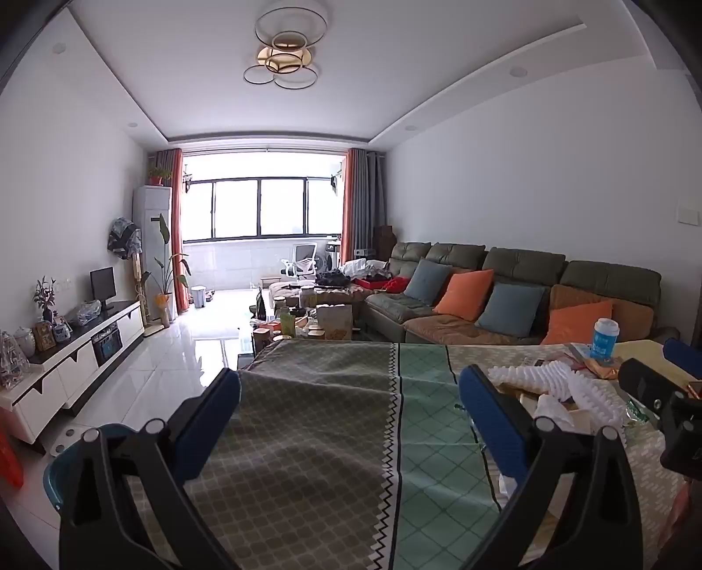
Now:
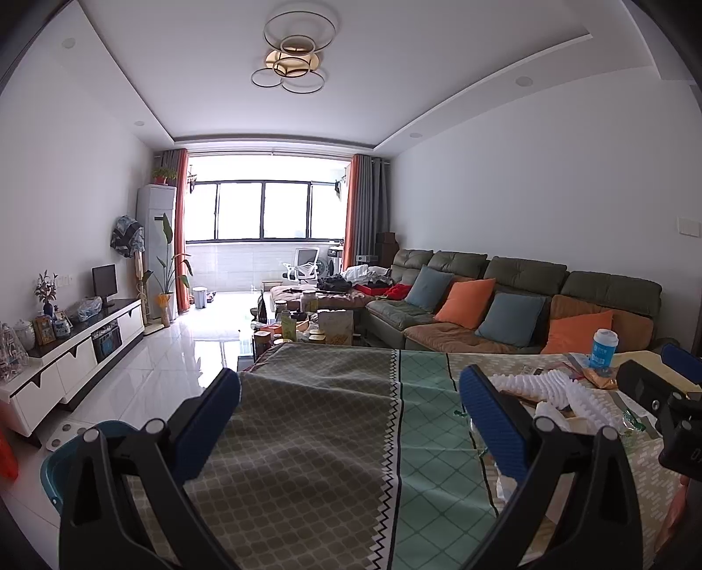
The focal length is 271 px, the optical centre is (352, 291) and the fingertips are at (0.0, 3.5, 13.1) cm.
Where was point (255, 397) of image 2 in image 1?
[253, 394]
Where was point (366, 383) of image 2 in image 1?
[365, 378]
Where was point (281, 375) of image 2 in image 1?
[279, 372]
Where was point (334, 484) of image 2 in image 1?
[334, 482]
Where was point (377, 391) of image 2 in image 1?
[377, 386]
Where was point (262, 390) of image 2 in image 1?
[260, 388]
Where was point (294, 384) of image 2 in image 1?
[292, 381]
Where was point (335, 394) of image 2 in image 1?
[334, 390]
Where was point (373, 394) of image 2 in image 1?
[372, 389]
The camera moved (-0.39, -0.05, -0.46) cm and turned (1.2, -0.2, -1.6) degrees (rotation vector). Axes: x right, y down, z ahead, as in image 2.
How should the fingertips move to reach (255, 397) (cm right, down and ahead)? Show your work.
Same point in image 1: (253, 394)
Lens distortion: too large to triangulate
Depth ≈ 28.6 cm
Right of the camera ≈ -11.5 cm
Down from the camera ≈ 12.4 cm
From the fingertips = (right, down, depth) - fingertips = (-11.5, 12.4, 28.6) - (0.0, 3.5, 13.1) = (-11.5, 8.9, 15.5) cm
Between the fingers? no
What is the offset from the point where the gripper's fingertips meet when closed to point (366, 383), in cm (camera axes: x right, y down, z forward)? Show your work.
Same point in image 1: (365, 378)
Lens distortion: small
Corrected for the turn = (365, 378) rotated by (-1.2, 0.2, 1.6) degrees = (364, 385)
Parallax in x = 364 - 366 = -2 px, too small to triangulate
Depth ≈ 33.8 cm
Right of the camera ≈ 1.8 cm
Down from the camera ≈ 12.0 cm
From the fingertips = (right, down, depth) - fingertips = (1.8, 12.0, 33.8) - (0.0, 3.5, 13.1) = (1.8, 8.5, 20.7) cm
Between the fingers? no
